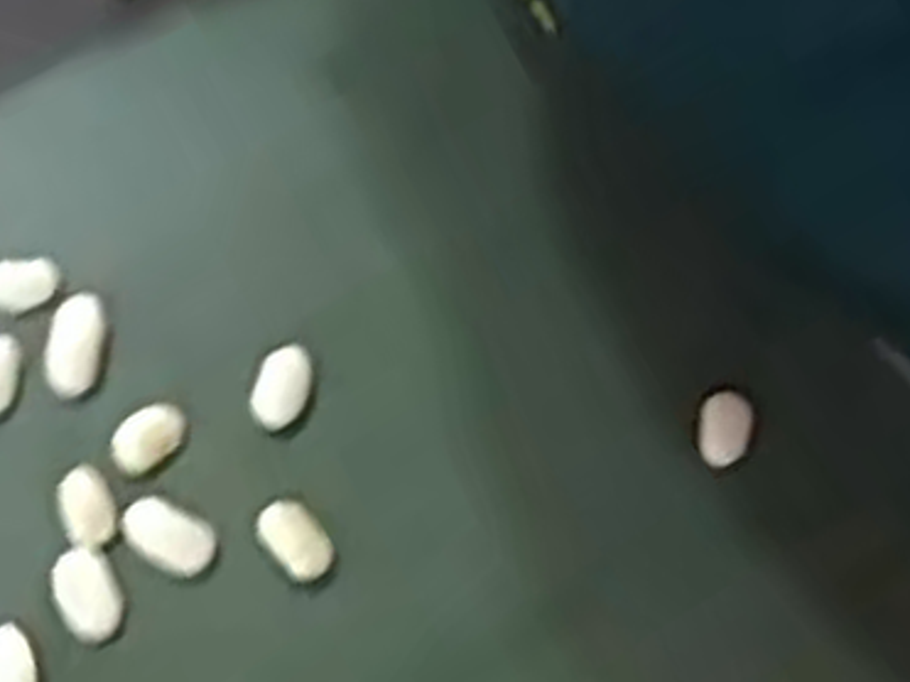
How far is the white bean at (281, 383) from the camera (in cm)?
44.3
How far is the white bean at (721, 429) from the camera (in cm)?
46.5
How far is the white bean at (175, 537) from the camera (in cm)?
42.0
